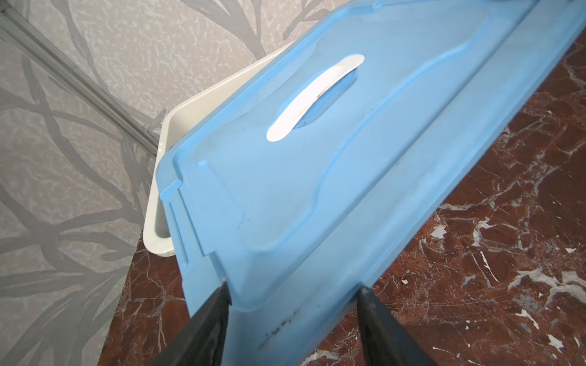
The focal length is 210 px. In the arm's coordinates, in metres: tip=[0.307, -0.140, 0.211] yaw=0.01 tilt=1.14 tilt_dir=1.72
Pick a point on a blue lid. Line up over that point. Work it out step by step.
Blue lid: pixel (369, 146)
Where the gripper would land: (290, 301)
Offset right in the image ≈ 0.053 m
Offset up in the image ≈ 0.076 m
Image right, in the arm's axes = (cos(yaw), sin(yaw)) = (cos(0.01), sin(0.01)) = (1.000, 0.010)
Image up, in the arm's axes = (-sin(yaw), cos(yaw)) = (-0.010, 1.000)
Move = offset right · image right + offset up · image up = 0.053 · (1.000, 0.010) + 0.076 · (-0.010, 1.000) = (0.052, 0.077) m
New position = tip + move = (0.307, -0.140) + (0.052, 0.077) = (0.359, -0.063) m
Length of the move = √(0.052² + 0.077²) = 0.093 m
Already lined up (within 0.02 m)? 0.093 ≥ 0.02, so no
